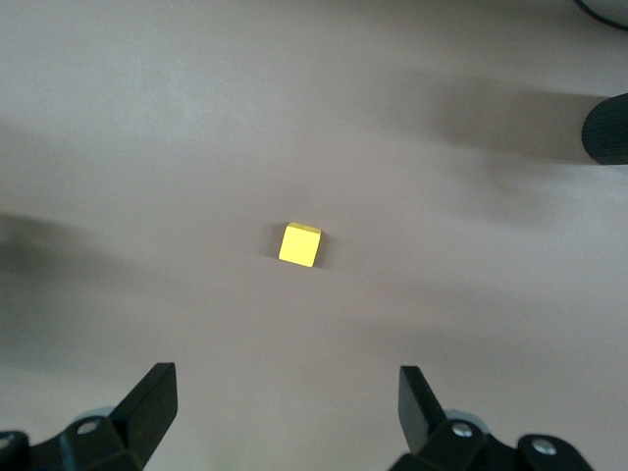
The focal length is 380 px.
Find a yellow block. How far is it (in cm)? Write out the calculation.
Location: (301, 239)
Edge pixels: (295, 263), (304, 226)
Apparent size = √((304 - 295)² + (263 - 226)²) = 38 px
Actual size ≈ 5.5 cm
Distance = focal length · actual size / apparent size = 380 · 5.5 / 38 = 55.0 cm
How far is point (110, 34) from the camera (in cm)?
54.8
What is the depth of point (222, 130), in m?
0.564
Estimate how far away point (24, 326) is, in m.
0.629
